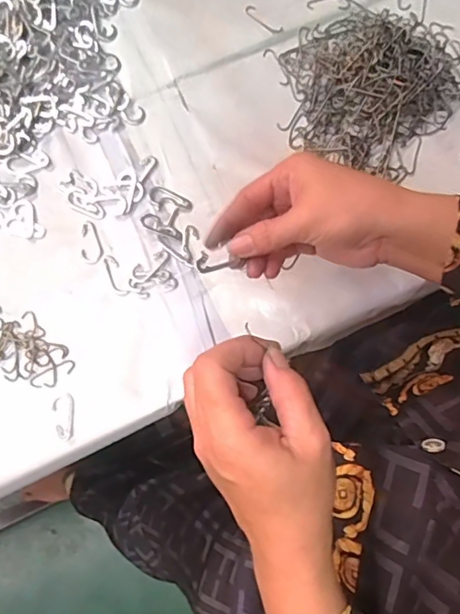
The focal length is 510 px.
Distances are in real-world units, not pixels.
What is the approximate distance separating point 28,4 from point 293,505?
1.589 ft

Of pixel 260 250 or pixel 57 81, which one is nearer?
pixel 260 250

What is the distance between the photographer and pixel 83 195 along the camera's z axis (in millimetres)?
443

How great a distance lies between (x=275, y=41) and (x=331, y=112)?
9.0cm

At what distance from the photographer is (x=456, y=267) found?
329 mm

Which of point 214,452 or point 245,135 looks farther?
point 245,135

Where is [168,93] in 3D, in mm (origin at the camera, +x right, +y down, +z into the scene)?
(-55, -190, 474)

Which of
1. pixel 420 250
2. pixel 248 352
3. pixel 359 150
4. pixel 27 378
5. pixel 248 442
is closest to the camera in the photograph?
pixel 248 442

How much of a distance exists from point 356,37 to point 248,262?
0.830 ft

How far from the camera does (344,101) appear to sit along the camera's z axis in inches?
18.11

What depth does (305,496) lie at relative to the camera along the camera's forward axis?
24.8 centimetres

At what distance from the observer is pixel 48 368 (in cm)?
40.7

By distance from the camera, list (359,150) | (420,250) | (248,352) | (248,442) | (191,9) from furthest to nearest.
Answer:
(191,9) > (359,150) > (420,250) > (248,352) > (248,442)

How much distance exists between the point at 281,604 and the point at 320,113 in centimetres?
38.6

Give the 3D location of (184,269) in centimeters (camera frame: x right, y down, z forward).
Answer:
(-3.7, -3.0, 42.6)

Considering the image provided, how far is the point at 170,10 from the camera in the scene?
1.644 feet

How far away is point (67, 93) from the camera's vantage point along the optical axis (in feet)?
1.538

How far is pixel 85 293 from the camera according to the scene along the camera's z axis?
42.3 centimetres

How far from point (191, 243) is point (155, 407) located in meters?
0.138

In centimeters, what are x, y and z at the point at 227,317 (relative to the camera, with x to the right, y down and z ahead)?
(-0.2, 1.0, 41.6)

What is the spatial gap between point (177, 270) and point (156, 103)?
0.159m

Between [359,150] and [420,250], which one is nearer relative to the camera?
[420,250]

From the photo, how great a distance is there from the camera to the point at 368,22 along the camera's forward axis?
47.9 cm
